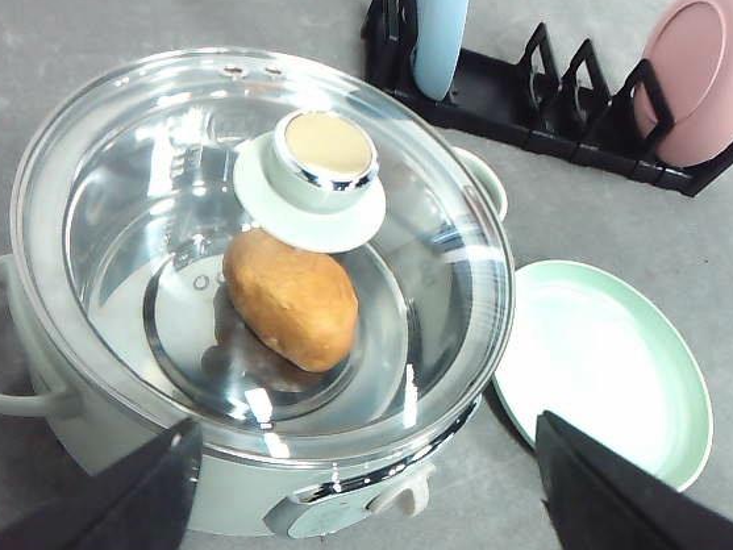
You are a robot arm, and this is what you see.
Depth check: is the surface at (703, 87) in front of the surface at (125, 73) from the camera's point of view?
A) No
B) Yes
A
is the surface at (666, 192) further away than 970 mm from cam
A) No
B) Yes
A
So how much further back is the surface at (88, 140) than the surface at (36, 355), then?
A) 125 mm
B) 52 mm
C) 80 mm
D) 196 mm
B
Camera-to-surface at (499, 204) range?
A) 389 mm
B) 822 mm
A
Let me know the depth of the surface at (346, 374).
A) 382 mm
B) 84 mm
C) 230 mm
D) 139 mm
A
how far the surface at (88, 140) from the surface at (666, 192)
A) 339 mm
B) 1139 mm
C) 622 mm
C
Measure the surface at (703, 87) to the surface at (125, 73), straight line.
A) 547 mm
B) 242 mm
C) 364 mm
A
